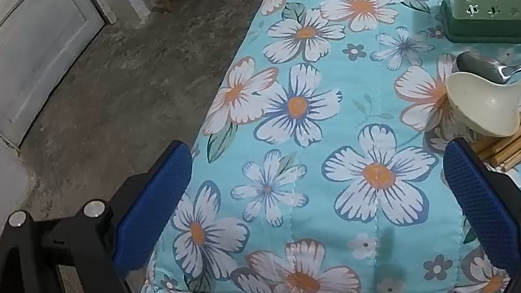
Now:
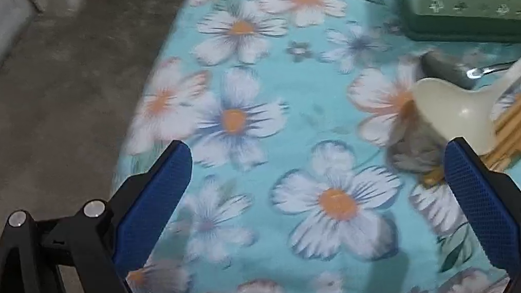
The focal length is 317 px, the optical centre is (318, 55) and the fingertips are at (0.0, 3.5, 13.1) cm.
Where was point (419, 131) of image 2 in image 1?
[453, 119]
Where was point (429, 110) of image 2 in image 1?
[459, 101]
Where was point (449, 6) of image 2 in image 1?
[483, 10]
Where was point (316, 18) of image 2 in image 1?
[370, 24]
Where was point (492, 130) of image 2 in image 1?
[518, 121]
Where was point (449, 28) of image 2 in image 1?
[485, 31]
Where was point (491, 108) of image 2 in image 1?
[519, 101]
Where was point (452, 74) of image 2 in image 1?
[485, 71]
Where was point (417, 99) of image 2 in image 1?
[449, 91]
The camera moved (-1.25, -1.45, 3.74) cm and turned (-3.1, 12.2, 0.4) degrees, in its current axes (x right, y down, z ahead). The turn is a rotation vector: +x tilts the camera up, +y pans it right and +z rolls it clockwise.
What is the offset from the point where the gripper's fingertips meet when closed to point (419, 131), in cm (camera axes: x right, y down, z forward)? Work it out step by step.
Same point in image 1: (453, 119)
Lens distortion: too large to triangulate
Estimated depth ≈ 18.2 cm
Right of the camera ≈ 6.2 cm
Down from the camera ≈ 4.6 cm
Offset = (right, down, depth) - fingertips = (6.2, 4.6, 18.2) - (0.0, 3.5, 13.1) = (6.2, 1.1, 5.1) cm
Between the fingers? no
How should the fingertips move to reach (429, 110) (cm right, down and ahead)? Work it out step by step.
Same point in image 1: (459, 101)
Lens distortion: too large to triangulate
Estimated depth ≈ 16.0 cm
Right of the camera ≈ 5.9 cm
Down from the camera ≈ 2.9 cm
Offset = (right, down, depth) - fingertips = (5.9, 2.9, 16.0) - (0.0, 3.5, 13.1) = (5.9, -0.6, 2.9) cm
Between the fingers? no
